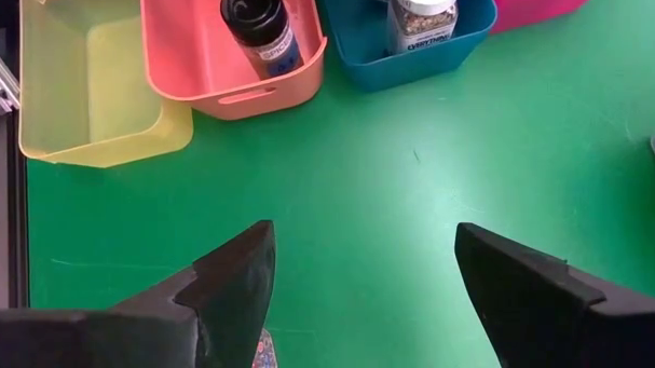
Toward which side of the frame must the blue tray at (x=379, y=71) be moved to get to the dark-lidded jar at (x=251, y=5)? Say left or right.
left
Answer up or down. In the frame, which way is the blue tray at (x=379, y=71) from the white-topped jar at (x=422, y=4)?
down
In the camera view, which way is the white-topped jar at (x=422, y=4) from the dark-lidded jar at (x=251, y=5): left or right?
right
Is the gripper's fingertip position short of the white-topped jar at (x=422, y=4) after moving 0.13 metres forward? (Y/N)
Y
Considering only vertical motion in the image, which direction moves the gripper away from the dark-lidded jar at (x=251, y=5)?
down
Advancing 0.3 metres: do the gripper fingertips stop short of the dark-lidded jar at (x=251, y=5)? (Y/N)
N
